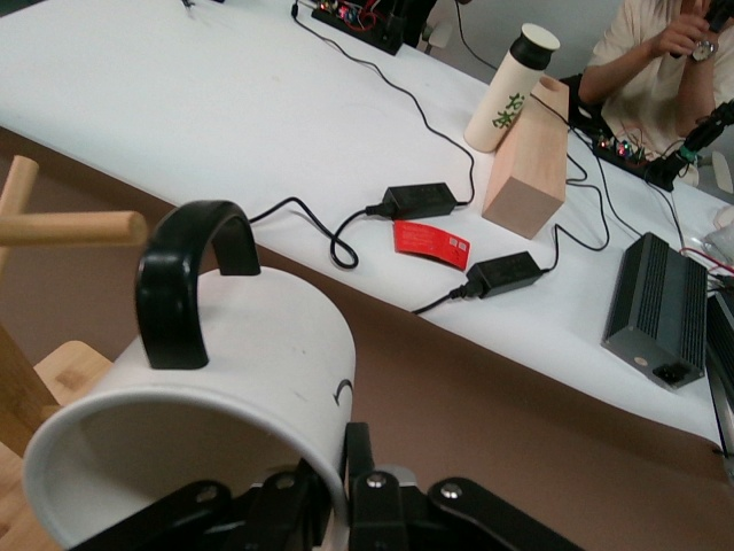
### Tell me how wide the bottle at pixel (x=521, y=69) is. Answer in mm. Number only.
67

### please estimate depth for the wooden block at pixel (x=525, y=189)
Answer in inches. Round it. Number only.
26

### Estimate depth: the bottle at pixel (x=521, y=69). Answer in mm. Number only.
720

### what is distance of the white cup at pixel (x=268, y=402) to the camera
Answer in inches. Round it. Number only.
5

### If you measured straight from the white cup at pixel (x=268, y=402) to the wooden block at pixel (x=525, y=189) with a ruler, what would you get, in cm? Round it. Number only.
63

